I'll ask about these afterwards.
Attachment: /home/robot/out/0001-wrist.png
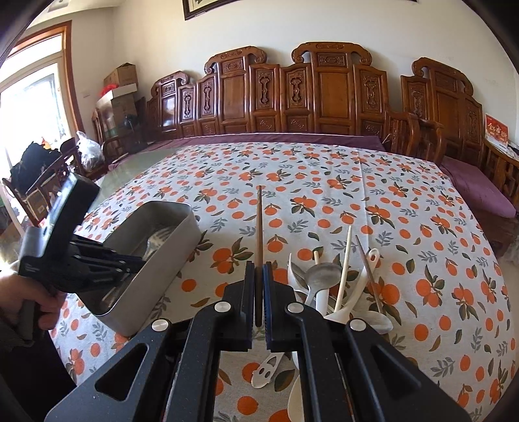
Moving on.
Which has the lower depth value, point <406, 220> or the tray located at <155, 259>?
tray located at <155, 259>
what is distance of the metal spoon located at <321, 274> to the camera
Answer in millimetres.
215
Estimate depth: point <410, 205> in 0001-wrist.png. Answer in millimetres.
306
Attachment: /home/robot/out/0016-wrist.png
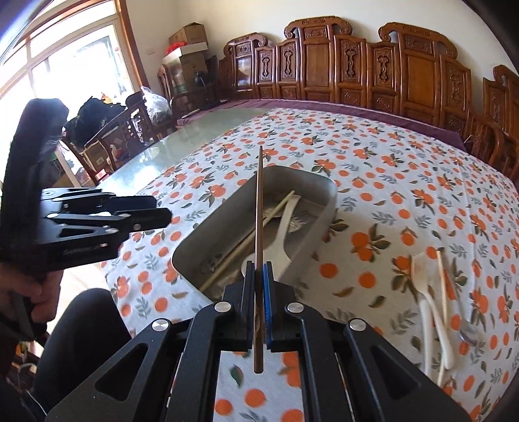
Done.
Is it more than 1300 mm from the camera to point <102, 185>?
No.
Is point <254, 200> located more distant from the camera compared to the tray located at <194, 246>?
Yes.
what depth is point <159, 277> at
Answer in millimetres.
256
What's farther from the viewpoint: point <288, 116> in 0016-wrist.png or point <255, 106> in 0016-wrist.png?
point <255, 106> in 0016-wrist.png
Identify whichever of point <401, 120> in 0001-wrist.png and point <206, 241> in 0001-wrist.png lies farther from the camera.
point <401, 120> in 0001-wrist.png
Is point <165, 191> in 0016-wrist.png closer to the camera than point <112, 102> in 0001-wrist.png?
Yes.
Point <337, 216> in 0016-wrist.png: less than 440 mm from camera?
Yes.
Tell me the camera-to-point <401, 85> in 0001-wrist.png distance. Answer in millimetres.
786
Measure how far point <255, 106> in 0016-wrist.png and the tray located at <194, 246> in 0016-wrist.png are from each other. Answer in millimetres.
1337
